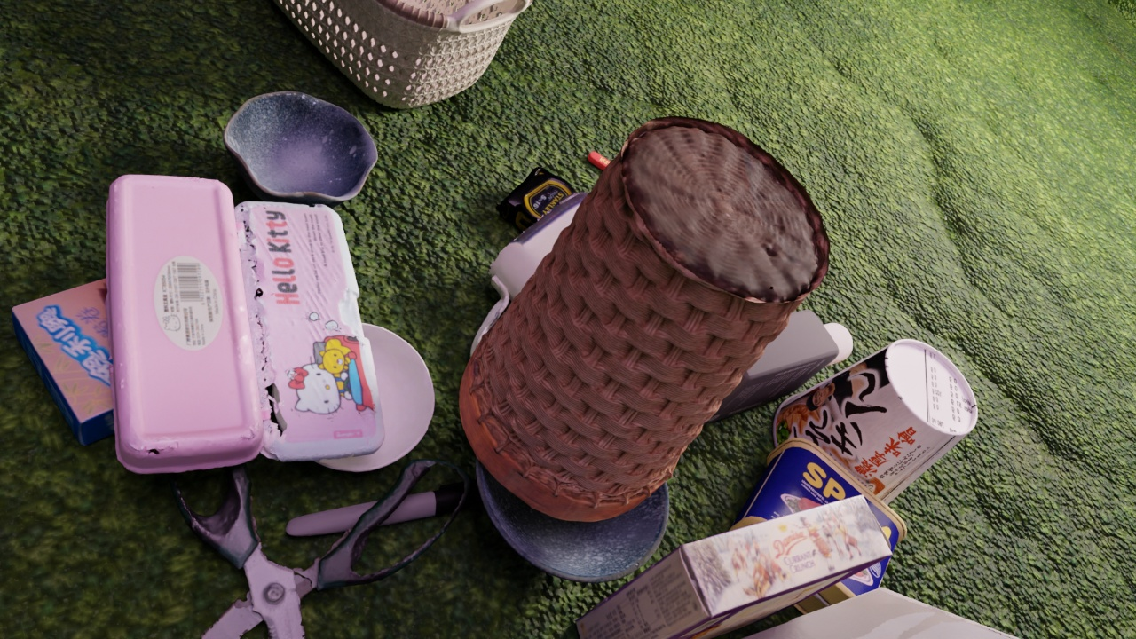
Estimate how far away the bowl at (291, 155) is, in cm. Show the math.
Edge pixels: (226, 148), (377, 148)
Real size ≈ 11.5 cm
Size in the image = 377 - 226 = 151 px
Focal length ≈ 810 px
Depth = focal length × real size / size in the image = 810 × 11.5 / 151 = 61.7 cm
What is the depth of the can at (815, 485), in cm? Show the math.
Edge pixels: (758, 479), (878, 585)
Real size ≈ 12.2 cm
Size in the image = √((878 - 758)² + (585 - 479)²) = 160 px
Depth = focal length × real size / size in the image = 810 × 12.2 / 160 = 61.8 cm
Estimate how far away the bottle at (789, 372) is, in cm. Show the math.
Edge pixels: (710, 421), (850, 334)
Real size ≈ 14.0 cm
Size in the image = √((850 - 710)² + (421 - 334)²) = 165 px
Depth = focal length × real size / size in the image = 810 × 14.0 / 165 = 68.7 cm
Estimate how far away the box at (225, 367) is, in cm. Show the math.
Edge pixels: (214, 179), (214, 467)
Real size ≈ 17.8 cm
Size in the image = 467 - 179 = 288 px
Depth = focal length × real size / size in the image = 810 × 17.8 / 288 = 50.1 cm
